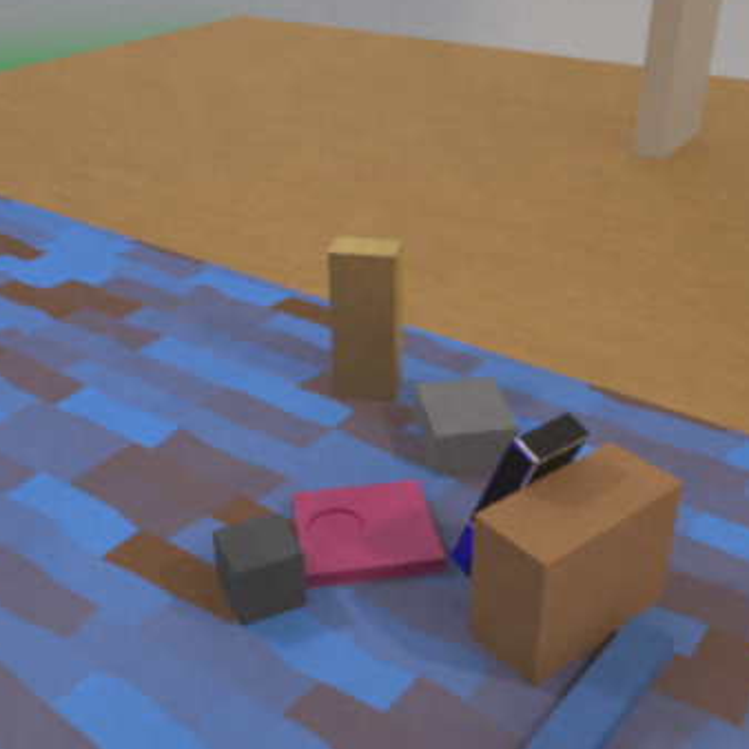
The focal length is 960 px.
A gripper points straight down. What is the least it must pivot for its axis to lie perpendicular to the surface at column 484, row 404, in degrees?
0°

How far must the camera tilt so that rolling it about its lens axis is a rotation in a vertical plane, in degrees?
30°

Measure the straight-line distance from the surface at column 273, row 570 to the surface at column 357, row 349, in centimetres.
24.0 centimeters

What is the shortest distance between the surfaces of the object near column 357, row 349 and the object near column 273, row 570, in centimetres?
19.6 centimeters

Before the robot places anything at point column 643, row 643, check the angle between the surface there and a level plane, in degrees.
0°

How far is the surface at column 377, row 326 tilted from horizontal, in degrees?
90°

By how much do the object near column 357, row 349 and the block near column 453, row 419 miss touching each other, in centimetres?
3.1 centimeters

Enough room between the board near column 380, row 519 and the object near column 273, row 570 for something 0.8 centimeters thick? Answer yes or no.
no

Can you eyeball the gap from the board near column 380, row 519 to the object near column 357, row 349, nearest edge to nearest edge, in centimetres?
11.6 centimeters

